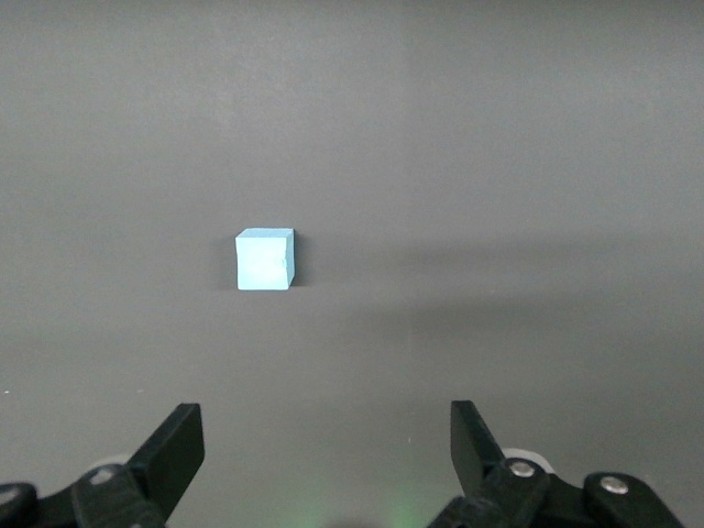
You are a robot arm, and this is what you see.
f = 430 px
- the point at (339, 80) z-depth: 49.0 cm
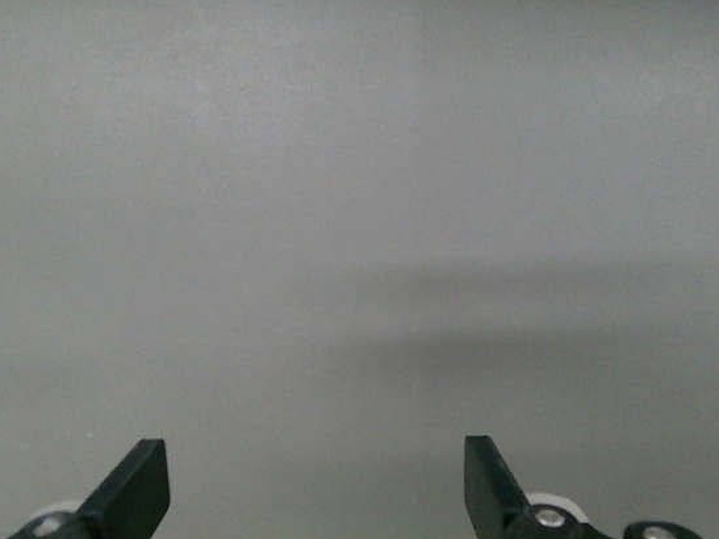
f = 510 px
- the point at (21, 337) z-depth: 55.3 cm
